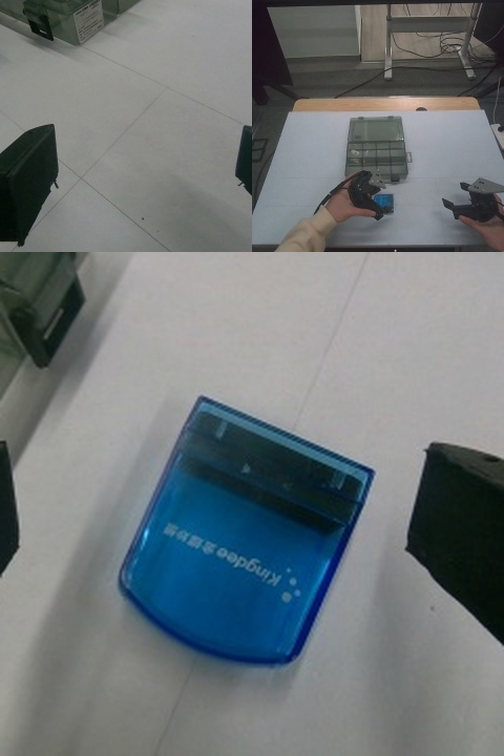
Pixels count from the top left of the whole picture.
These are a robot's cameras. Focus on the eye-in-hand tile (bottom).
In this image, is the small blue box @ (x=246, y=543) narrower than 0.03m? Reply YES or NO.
NO.
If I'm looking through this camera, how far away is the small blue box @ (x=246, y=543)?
It's about 4.4in away.
